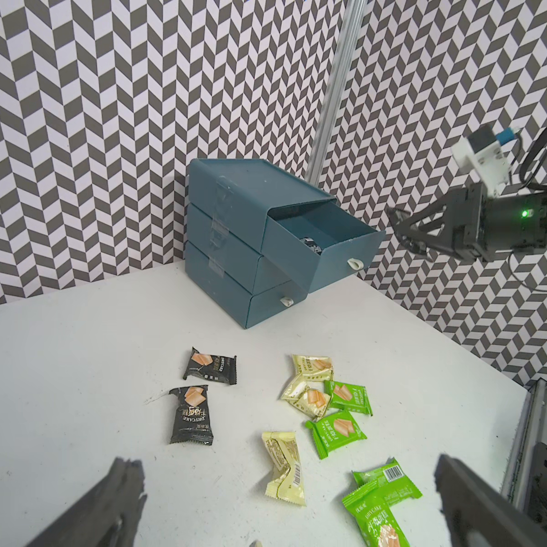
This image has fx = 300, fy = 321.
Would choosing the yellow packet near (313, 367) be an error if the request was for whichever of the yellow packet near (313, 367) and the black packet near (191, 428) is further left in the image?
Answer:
yes
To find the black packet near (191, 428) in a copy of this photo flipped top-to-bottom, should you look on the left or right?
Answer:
left
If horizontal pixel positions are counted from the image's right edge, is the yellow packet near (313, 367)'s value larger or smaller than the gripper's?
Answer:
smaller
